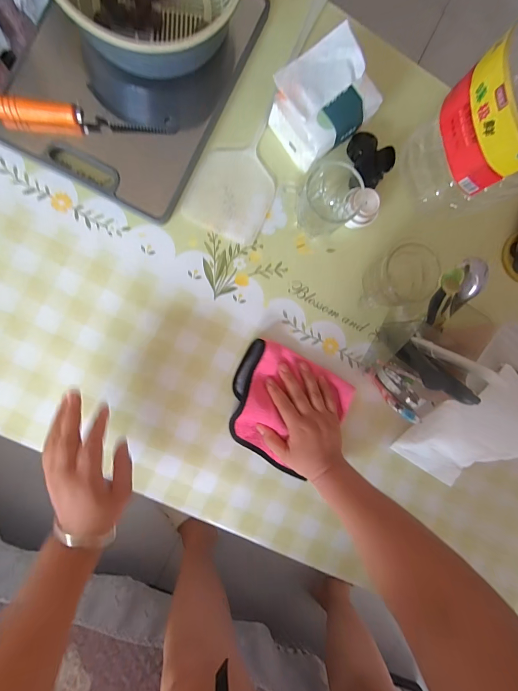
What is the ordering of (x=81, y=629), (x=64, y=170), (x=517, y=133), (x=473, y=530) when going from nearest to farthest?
1. (x=517, y=133)
2. (x=64, y=170)
3. (x=473, y=530)
4. (x=81, y=629)

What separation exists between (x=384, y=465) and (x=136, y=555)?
84.2cm

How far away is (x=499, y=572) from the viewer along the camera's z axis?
554mm

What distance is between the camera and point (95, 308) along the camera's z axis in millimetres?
450

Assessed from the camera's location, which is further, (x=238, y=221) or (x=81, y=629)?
(x=81, y=629)

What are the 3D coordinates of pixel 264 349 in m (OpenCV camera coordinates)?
(0.008, 0.006, 0.464)

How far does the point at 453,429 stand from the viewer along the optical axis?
0.49 metres

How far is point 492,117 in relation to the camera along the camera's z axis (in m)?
0.34

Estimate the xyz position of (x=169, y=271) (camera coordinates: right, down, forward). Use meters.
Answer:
(-0.126, -0.104, 0.464)

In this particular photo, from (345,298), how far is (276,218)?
0.16 metres

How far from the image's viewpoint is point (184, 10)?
445 millimetres

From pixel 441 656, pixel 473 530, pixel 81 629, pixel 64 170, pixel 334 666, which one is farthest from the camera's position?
pixel 334 666

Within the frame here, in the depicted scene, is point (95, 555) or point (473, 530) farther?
point (473, 530)

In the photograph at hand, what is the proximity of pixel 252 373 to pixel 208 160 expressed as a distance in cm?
31.1

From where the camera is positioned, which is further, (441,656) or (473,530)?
(473,530)

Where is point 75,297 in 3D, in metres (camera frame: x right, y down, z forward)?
(-0.248, -0.065, 0.445)

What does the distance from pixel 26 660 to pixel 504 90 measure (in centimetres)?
68.9

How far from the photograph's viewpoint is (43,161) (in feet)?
1.43

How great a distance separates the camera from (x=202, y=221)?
1.544 feet

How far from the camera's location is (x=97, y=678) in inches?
23.72

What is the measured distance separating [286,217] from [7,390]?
44.6cm

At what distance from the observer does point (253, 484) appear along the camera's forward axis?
0.49 meters
